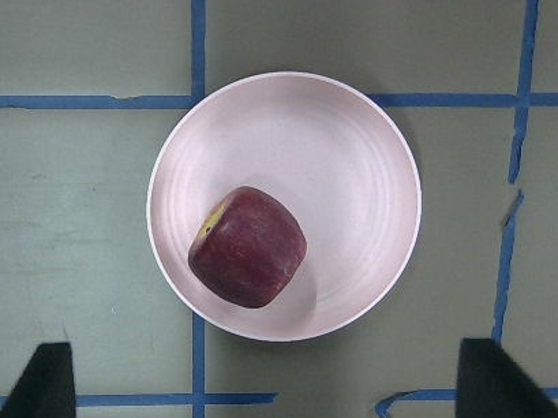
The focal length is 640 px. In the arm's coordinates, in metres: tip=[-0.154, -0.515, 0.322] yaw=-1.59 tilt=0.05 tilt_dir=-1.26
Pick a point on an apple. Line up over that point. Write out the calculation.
Apple: pixel (248, 249)
Where the gripper would land: (223, 173)
Gap right in the picture ≈ 0.013 m
Gap up in the picture ≈ -0.038 m
Picture right, in the arm's axes = (cos(yaw), sin(yaw)) = (cos(-1.59), sin(-1.59)) = (-0.019, -1.000)
Picture up, in the arm's axes = (-sin(yaw), cos(yaw)) = (1.000, -0.019)
Move = gap right × picture right + gap up × picture up = 0.013 × (-0.019, -1.000) + (-0.038) × (1.000, -0.019) = (-0.038, -0.012) m
New position = tip + move = (-0.154, -0.515) + (-0.038, -0.012) = (-0.192, -0.527) m
Length of the move = √((-0.038)² + (-0.012)²) = 0.040 m
Already lined up (within 0.02 m)? 0.040 ≥ 0.02, so no
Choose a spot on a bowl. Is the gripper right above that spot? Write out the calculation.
Bowl: pixel (299, 137)
Where the gripper would land: (223, 173)
Gap right in the picture ≈ 0.056 m
Gap up in the picture ≈ 0.026 m
Picture right, in the arm's axes = (cos(yaw), sin(yaw)) = (cos(-1.59), sin(-1.59)) = (-0.019, -1.000)
Picture up, in the arm's axes = (-sin(yaw), cos(yaw)) = (1.000, -0.019)
Move = gap right × picture right + gap up × picture up = 0.056 × (-0.019, -1.000) + 0.026 × (1.000, -0.019) = (0.025, -0.056) m
New position = tip + move = (-0.154, -0.515) + (0.025, -0.056) = (-0.129, -0.571) m
Length of the move = √(0.025² + (-0.056)²) = 0.061 m
Lined up (within 0.02 m)? 0.061 ≥ 0.02, so no
